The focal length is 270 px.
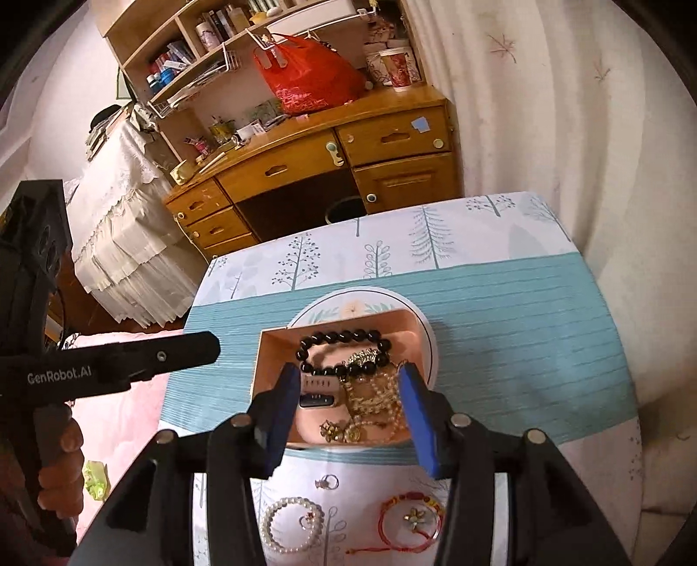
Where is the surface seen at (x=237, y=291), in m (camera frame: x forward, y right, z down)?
(0.442, -0.197, -0.015)

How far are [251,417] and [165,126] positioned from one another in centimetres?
145.9

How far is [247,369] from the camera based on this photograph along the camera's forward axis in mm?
339

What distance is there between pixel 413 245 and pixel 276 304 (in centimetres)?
21.8

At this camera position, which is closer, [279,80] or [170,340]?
[170,340]

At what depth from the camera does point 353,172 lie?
2.722 ft

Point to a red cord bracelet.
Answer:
(410, 520)

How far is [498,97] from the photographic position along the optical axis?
0.306 m

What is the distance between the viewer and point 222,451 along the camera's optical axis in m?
0.061

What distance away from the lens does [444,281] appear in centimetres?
31.7

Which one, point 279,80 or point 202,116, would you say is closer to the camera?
point 279,80

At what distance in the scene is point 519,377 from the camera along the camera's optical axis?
0.221 metres

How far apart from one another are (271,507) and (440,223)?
17.25 inches

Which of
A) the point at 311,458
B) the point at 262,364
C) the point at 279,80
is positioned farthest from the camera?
the point at 279,80

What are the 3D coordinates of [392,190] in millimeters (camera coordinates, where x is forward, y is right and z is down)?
(861, 149, -380)

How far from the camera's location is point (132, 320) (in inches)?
69.45

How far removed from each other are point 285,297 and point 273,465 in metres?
0.335

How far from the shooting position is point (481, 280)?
0.299 m
